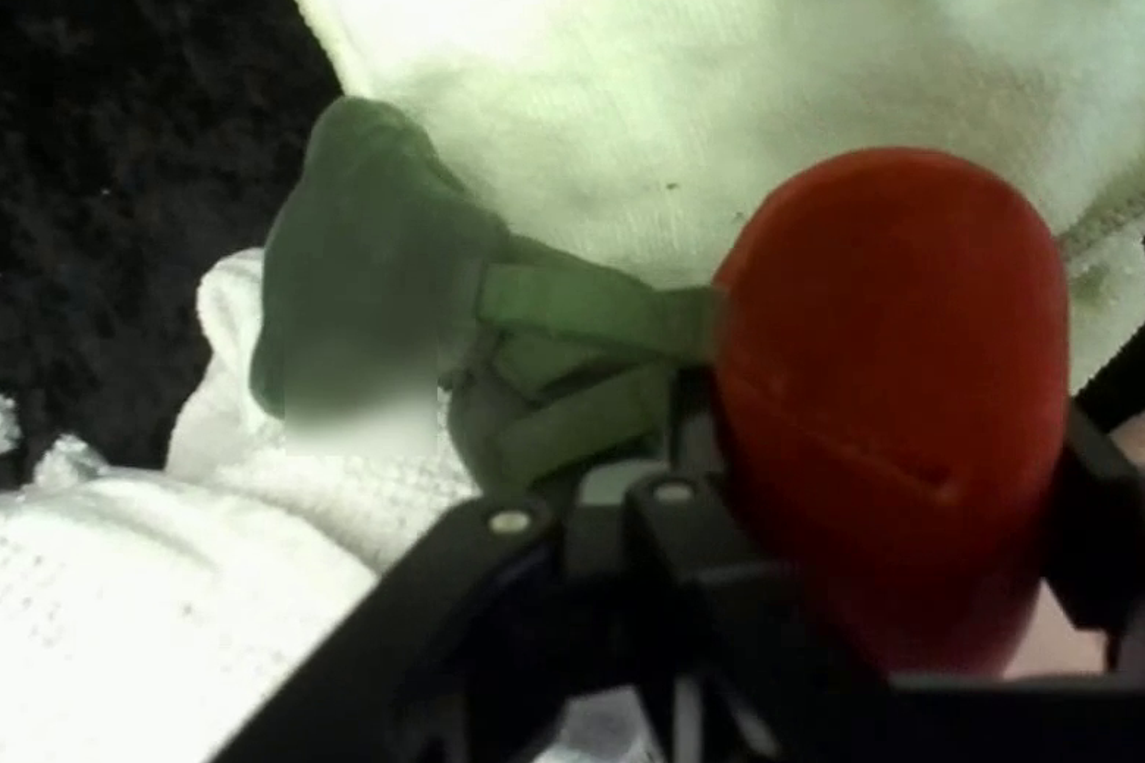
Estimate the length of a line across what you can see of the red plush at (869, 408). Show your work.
Real size ≈ 4.7 cm
Endpoints: (719, 406), (1064, 412)
Size in the image = √((1064 − 719)² + (412 − 406)²) = 345 px
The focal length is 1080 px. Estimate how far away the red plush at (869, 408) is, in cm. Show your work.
Depth = focal length × real size ÷ size in the image = 1080 × 4.7 ÷ 345 = 14.7 cm
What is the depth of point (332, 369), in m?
0.207
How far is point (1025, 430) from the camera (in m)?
0.142
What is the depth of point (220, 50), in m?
0.274
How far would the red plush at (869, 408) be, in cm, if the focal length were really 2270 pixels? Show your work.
Depth = focal length × real size ÷ size in the image = 2270 × 4.7 ÷ 345 = 30.9 cm
